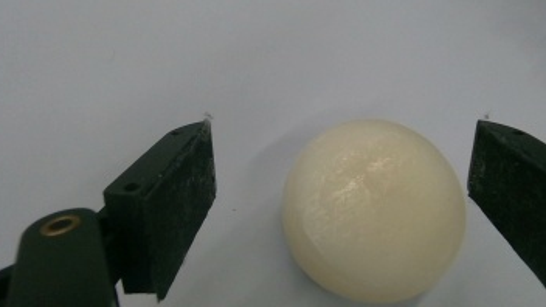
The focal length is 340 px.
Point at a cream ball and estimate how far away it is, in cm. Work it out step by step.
Location: (374, 202)
Endpoints: (283, 210), (464, 210)
Apparent size = 464 - 283 = 181 px
Physical size ≈ 6.5 cm
Distance = focal length × physical size / apparent size = 340 × 6.5 / 181 = 12.2 cm
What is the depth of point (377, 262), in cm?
10.8
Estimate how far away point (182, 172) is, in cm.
7.8
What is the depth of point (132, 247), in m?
0.07
